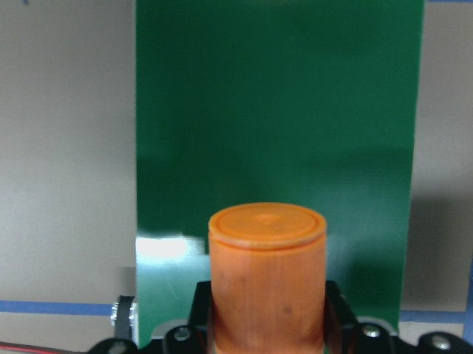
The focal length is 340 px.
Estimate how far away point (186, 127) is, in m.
0.183
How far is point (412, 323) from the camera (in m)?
0.269
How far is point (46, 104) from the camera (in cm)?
25.5
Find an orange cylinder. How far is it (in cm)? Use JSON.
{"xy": [268, 245], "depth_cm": 11.9}
